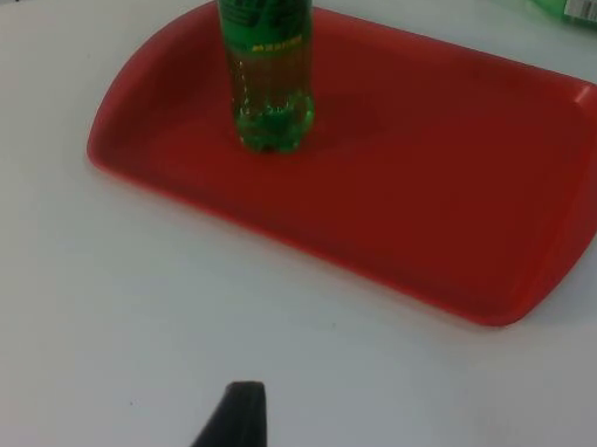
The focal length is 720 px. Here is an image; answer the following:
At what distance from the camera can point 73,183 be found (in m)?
0.543

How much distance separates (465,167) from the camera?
54.2 centimetres

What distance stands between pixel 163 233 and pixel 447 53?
28.9 cm

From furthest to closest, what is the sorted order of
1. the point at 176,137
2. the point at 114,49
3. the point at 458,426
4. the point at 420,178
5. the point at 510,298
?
the point at 114,49 → the point at 176,137 → the point at 420,178 → the point at 510,298 → the point at 458,426

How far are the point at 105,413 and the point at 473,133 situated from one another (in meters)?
0.341

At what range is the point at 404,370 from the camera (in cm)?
43.5

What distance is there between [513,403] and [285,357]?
0.447 feet

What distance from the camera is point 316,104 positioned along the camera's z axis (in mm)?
592

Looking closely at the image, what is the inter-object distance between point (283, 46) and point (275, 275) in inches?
6.04

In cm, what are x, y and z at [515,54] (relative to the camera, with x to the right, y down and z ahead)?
(18.8, -14.7, 63.3)

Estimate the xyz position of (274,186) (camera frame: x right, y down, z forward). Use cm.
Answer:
(-1.8, -2.7, 53.3)

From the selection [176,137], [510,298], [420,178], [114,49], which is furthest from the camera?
[114,49]

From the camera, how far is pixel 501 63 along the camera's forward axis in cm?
60.1

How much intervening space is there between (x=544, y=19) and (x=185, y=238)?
396 millimetres

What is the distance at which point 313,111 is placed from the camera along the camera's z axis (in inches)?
21.99

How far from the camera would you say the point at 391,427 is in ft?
1.351

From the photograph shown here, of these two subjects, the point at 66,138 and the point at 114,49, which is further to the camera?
the point at 114,49

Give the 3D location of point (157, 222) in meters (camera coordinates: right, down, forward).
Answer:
(-0.102, 0.000, 0.515)

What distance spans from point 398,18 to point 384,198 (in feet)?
0.754

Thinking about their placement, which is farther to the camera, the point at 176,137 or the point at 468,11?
the point at 468,11

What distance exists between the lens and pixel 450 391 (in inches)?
16.76

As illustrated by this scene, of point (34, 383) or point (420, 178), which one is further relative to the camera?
point (420, 178)

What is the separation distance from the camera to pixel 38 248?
1.647 ft
